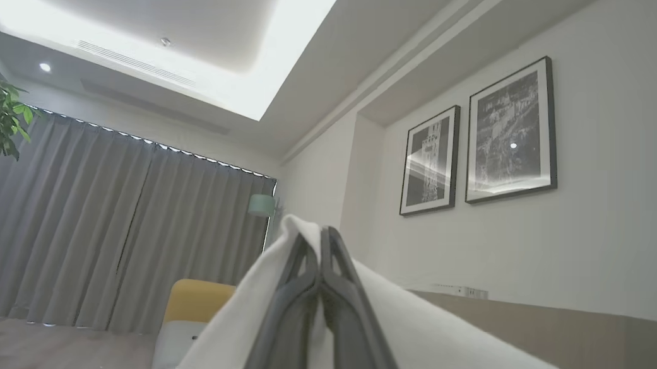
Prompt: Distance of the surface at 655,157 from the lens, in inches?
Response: 39.0

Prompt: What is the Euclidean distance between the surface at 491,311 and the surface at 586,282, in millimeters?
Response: 359

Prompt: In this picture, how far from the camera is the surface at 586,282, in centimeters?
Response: 104.5

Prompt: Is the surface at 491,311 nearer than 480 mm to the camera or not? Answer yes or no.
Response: No.

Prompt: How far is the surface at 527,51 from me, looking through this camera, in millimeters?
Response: 1577

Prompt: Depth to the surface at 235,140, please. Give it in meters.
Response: 3.921

